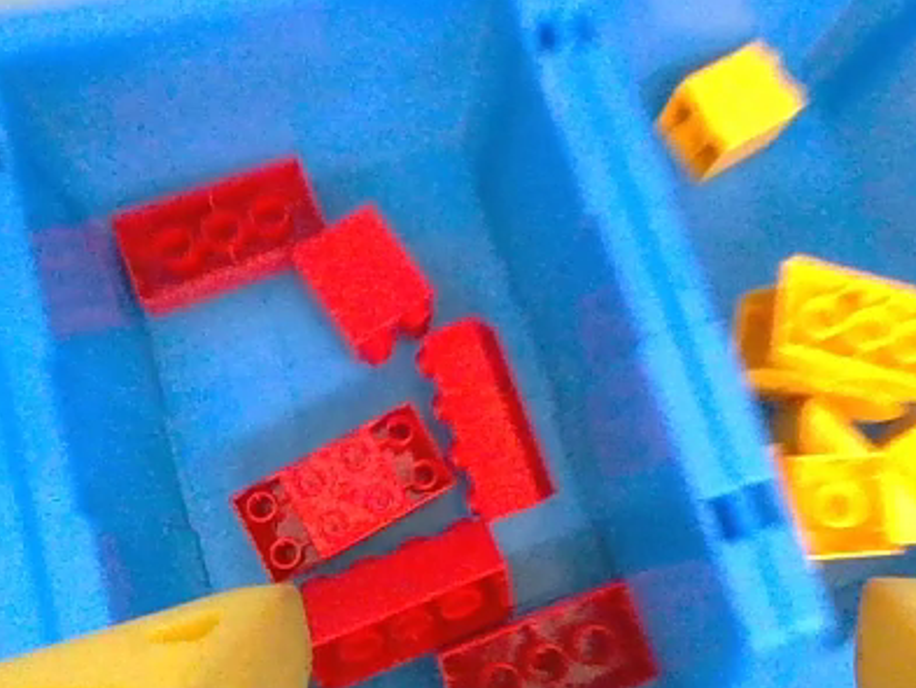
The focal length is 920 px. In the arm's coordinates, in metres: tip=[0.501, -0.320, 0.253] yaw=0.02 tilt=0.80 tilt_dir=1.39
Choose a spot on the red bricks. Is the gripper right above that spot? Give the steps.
Red bricks: at (397, 600)
Spot straight below the gripper: (443, 615)
Offset right in the picture ≈ -0.015 m
Offset up in the picture ≈ 0.004 m
Picture right, in the arm's axes = (cos(yaw), sin(yaw)) = (cos(0.02), sin(0.02)) = (1.000, 0.020)
Picture up, in the arm's axes = (-sin(yaw), cos(yaw)) = (-0.020, 1.000)
Move = offset right * picture right + offset up * picture up = -0.015 * (1.000, 0.020) + 0.004 * (-0.020, 1.000) = (-0.015, 0.004) m
New position = tip + move = (0.501, -0.320) + (-0.015, 0.004) = (0.486, -0.316) m
Distance to move = sqrt((-0.015)^2 + 0.004^2) = 0.016 m
Lined up (within 0.02 m)? 0.016 < 0.02, so yes
